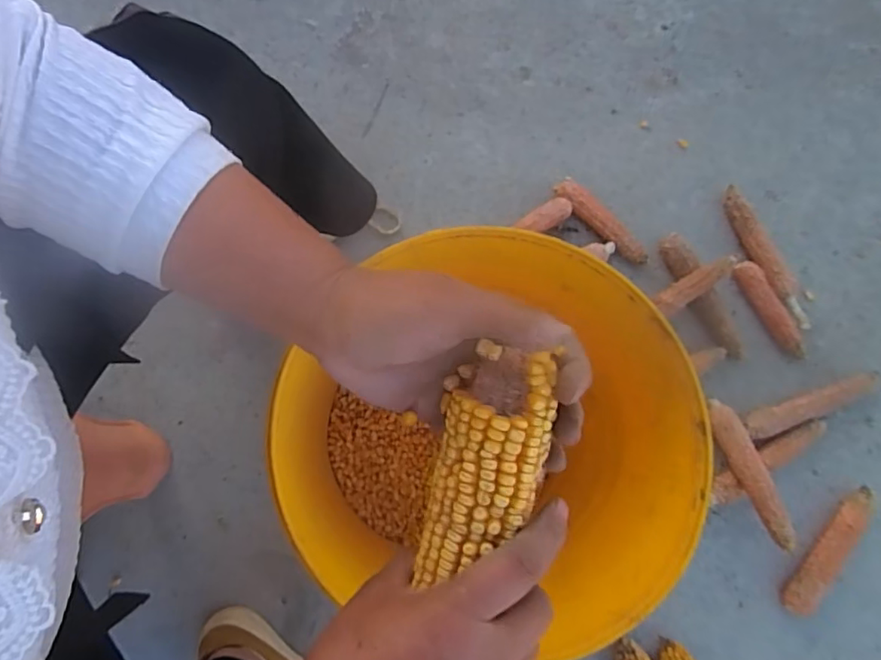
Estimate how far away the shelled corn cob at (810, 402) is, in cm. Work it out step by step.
Edge pixels: (745, 428), (876, 381)
Actual size ≈ 17.0 cm
Size in the image = √((876 − 745)² + (428 − 381)²) = 139 px
Focal length ≈ 570 px
Depth = focal length × actual size ÷ size in the image = 570 × 17.0 ÷ 139 = 69.7 cm
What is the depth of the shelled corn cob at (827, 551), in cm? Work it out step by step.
Edge pixels: (870, 489), (789, 611)
Actual size ≈ 17.5 cm
Size in the image = √((870 − 789)² + (611 − 489)²) = 146 px
Depth = focal length × actual size ÷ size in the image = 570 × 17.5 ÷ 146 = 68.3 cm
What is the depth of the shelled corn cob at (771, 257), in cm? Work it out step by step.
Edge pixels: (725, 190), (809, 329)
Actual size ≈ 21.1 cm
Size in the image = √((809 − 725)² + (329 − 190)²) = 162 px
Depth = focal length × actual size ÷ size in the image = 570 × 21.1 ÷ 162 = 74.2 cm
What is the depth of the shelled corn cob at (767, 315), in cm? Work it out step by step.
Edge pixels: (739, 262), (800, 358)
Actual size ≈ 14.5 cm
Size in the image = √((800 − 739)² + (358 − 262)²) = 114 px
Depth = focal length × actual size ÷ size in the image = 570 × 14.5 ÷ 114 = 72.5 cm
